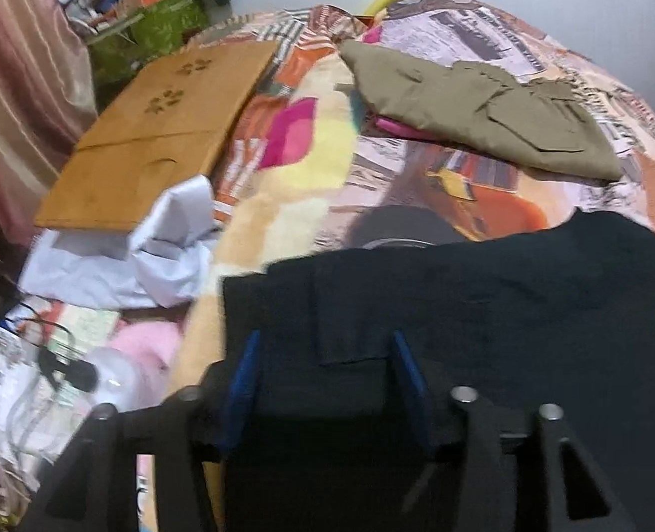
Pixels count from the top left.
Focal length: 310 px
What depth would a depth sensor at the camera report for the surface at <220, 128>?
Roughly 36.8 cm

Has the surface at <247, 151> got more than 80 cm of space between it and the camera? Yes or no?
No

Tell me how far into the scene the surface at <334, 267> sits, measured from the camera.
Roughly 12.7 cm

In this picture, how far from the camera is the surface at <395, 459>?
Roughly 9.7 cm

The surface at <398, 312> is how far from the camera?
Roughly 12.0 cm

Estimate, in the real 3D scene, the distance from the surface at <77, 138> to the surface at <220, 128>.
Roughly 116.0 cm

